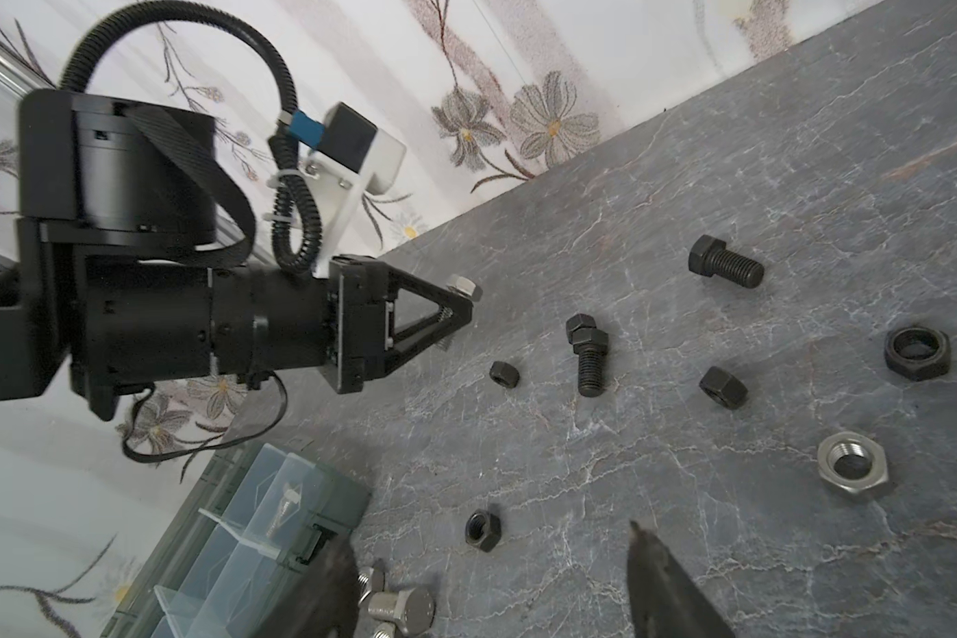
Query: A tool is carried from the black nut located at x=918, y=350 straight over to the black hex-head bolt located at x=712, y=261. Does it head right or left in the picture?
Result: left
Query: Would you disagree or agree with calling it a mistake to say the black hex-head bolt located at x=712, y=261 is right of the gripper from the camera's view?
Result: disagree
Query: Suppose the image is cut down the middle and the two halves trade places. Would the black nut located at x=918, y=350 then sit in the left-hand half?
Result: yes
